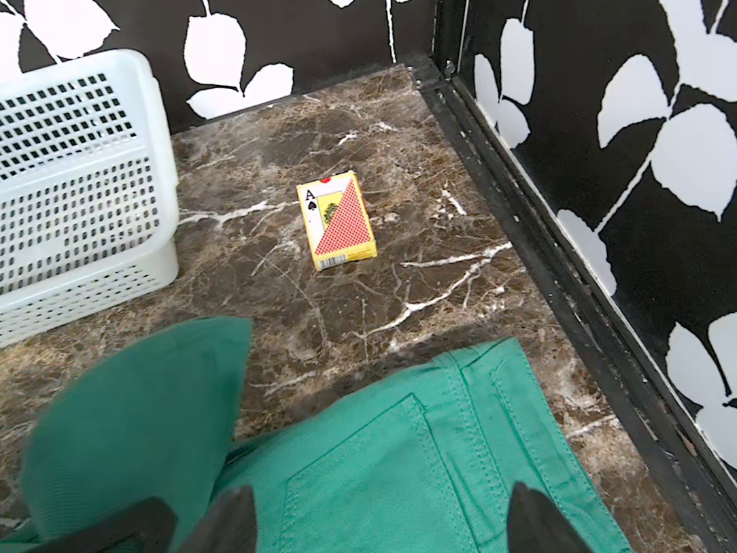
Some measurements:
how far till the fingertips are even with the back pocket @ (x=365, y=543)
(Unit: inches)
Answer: About 5.5 inches, forward only.
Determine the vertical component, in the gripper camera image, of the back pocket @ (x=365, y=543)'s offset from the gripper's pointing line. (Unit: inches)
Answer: 9.2 inches down in the tool frame.
